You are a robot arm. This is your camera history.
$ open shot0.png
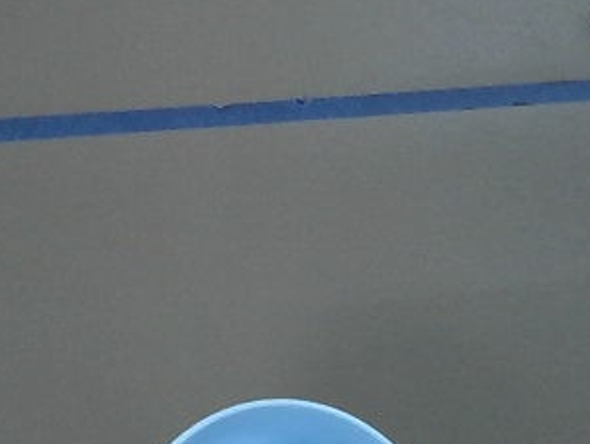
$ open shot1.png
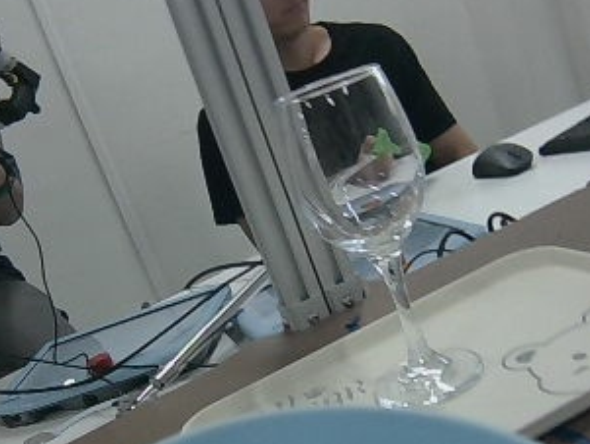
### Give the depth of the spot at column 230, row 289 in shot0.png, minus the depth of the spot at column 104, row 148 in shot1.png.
-2.183 metres

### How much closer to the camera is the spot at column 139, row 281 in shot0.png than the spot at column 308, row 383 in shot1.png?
0.290 metres

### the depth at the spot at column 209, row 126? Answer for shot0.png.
0.347 metres

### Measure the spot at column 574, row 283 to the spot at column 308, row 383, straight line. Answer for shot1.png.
0.183 metres

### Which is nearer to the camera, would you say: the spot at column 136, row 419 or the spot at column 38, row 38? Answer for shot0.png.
The spot at column 136, row 419

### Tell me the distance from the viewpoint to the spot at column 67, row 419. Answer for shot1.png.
1.025 metres

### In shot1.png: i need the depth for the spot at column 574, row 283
0.572 metres

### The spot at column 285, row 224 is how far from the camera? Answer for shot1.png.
0.726 metres

